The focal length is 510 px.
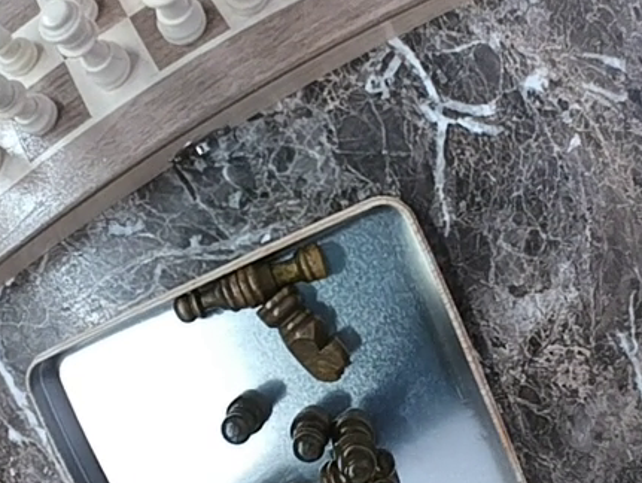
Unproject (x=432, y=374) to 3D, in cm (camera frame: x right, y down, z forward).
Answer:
(4.3, 5.1, 19.0)

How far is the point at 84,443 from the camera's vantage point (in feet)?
0.622

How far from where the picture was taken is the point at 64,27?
0.131 m

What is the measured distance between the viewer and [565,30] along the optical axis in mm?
201

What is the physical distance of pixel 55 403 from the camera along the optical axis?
0.191m

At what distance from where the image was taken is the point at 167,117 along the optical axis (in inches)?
6.85

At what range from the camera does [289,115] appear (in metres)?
0.199

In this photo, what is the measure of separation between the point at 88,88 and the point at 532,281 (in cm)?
18.9

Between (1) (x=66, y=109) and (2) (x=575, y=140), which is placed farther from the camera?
(2) (x=575, y=140)

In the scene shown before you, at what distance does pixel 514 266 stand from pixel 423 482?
0.094m

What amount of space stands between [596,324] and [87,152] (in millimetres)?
213

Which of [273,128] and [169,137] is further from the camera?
[273,128]

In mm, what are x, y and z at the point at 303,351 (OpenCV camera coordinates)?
(-6, 39, 178)

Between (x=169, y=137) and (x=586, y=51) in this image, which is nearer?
(x=169, y=137)

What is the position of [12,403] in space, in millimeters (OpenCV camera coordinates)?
(-138, 71, 191)

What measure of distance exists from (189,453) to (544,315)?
0.154 meters

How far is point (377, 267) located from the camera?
194 mm

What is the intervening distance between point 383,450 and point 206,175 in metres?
0.126

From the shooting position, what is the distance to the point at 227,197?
0.197 m

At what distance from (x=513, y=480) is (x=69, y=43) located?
0.230 meters

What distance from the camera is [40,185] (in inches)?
6.80
